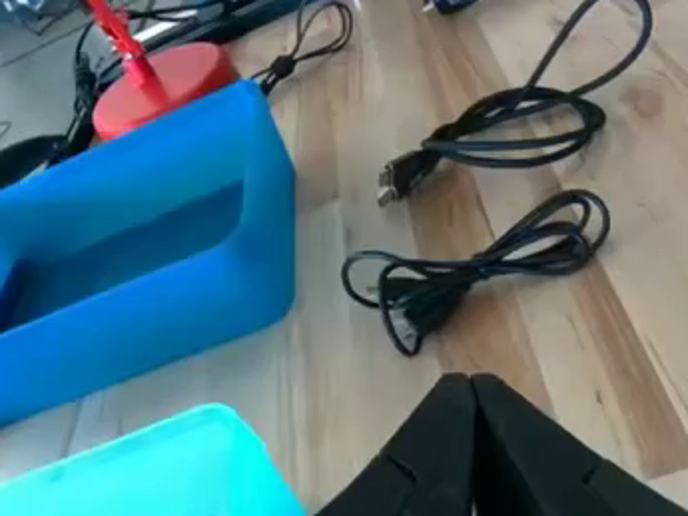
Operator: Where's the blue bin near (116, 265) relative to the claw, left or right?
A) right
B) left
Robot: B
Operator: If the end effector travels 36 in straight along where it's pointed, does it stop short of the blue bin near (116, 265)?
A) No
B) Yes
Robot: A
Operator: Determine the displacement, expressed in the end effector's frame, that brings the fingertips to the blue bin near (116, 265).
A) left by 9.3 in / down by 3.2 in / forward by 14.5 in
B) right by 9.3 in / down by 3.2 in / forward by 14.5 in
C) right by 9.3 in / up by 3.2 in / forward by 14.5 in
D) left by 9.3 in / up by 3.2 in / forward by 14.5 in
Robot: A
